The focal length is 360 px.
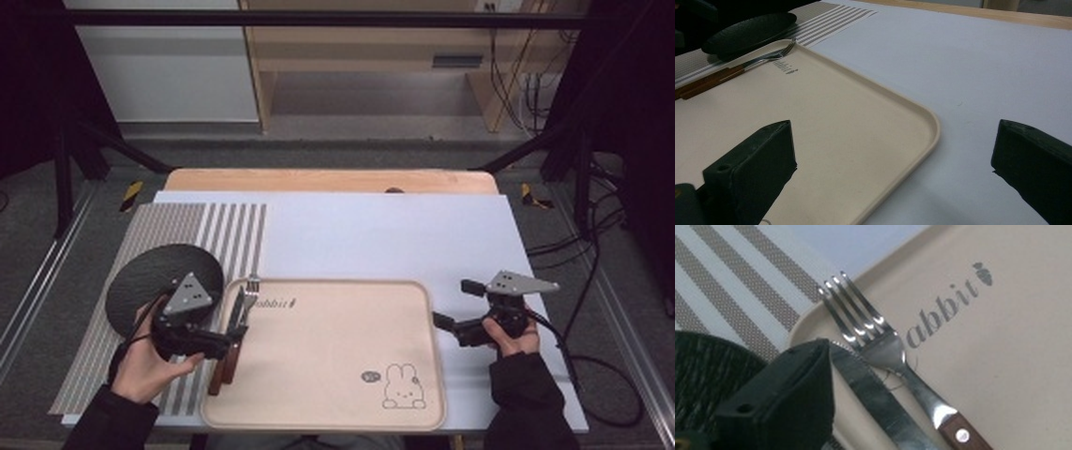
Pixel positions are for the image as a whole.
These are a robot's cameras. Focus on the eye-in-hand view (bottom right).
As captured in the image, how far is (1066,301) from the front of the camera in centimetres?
19.3

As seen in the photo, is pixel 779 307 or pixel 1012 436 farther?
pixel 779 307

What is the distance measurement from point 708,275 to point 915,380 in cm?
16.5

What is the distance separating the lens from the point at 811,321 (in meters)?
0.210

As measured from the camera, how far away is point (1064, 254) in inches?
8.33

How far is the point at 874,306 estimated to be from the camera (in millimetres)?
217

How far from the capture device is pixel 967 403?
174mm

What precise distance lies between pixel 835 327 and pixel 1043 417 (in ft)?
0.406

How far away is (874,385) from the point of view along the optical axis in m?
0.187

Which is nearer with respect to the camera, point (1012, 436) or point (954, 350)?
point (1012, 436)

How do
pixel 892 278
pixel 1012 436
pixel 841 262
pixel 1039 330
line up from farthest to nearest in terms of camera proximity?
pixel 841 262
pixel 892 278
pixel 1039 330
pixel 1012 436

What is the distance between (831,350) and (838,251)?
3.20 inches

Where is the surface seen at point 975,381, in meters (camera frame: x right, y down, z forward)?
(0.053, 0.023, 0.179)

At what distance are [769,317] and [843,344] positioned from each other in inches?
2.13

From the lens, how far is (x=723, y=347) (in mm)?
196

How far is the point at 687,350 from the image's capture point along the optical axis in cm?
20.2

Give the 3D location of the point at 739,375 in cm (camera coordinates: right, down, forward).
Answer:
(-6.5, 1.9, 18.9)
